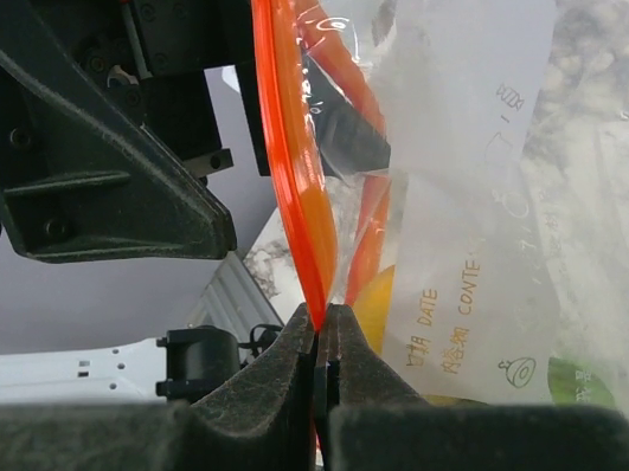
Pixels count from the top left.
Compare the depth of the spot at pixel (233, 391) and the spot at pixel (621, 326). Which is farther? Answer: The spot at pixel (621, 326)
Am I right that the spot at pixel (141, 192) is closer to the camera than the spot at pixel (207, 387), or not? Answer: Yes
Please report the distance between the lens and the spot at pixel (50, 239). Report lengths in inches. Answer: 6.8 inches
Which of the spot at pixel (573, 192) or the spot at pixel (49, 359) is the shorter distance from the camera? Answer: The spot at pixel (573, 192)
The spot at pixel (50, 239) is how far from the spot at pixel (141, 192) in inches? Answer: 1.9 inches
